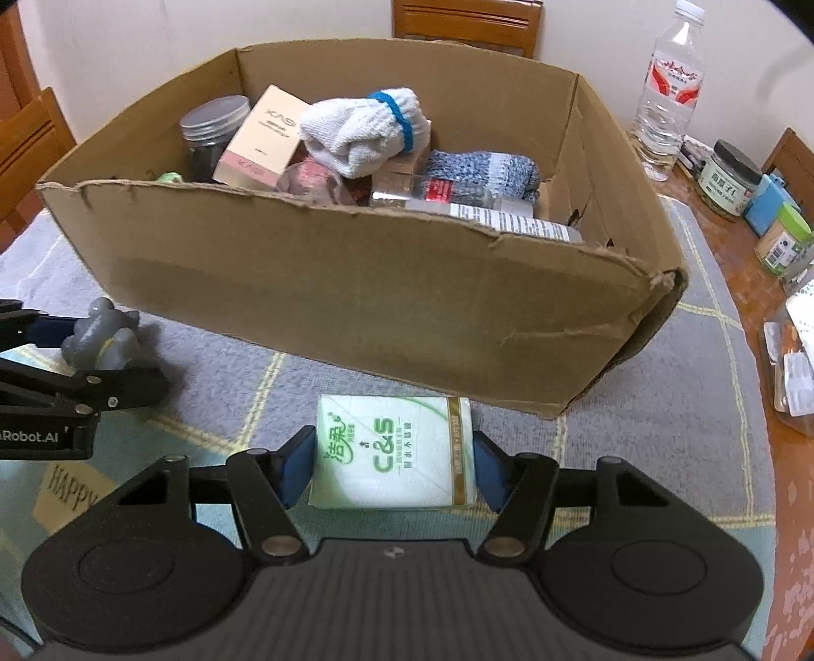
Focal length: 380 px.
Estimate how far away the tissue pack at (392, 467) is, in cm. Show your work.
True size ≈ 4.1 cm
Opposite edges: (392, 396), (392, 509)
Size in pixels = 509 - 396 = 113 px
Distance = focal length · true size / size in pixels = 380 · 4.1 / 113 = 13.8 cm
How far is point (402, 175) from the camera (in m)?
0.21
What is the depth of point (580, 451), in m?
0.16
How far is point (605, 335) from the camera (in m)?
0.11
